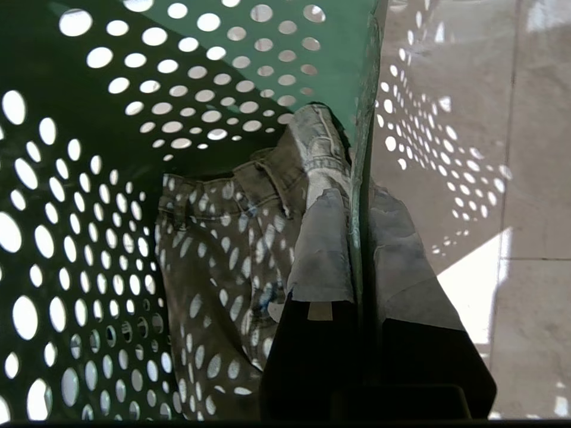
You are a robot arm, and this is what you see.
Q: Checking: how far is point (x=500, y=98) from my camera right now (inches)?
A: The depth is 17.3 in.
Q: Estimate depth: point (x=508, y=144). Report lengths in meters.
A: Roughly 0.454 m.
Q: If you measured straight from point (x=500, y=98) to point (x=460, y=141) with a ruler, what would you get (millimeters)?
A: Estimated: 68 mm.
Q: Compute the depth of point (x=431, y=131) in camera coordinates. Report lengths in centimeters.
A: 46.0 cm or so.
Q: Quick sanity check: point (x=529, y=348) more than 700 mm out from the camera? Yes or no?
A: No.
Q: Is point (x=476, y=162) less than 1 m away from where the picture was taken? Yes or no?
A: Yes.
